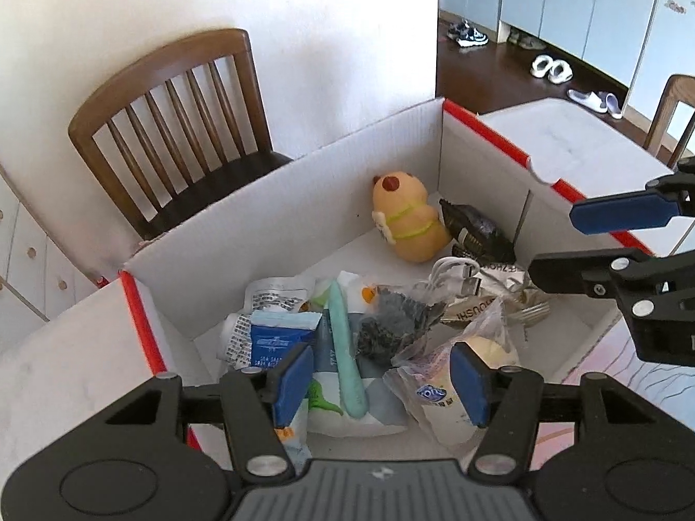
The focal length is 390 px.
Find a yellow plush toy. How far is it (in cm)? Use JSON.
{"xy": [409, 218], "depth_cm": 29.5}
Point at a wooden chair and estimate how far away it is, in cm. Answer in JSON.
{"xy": [178, 120], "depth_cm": 79.2}
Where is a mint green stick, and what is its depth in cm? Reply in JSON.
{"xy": [344, 343], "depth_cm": 24.5}
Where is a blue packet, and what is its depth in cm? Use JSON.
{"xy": [277, 341], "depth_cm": 23.1}
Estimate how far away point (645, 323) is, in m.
0.09
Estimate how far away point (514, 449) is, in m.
0.06
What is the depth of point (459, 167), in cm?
33.0
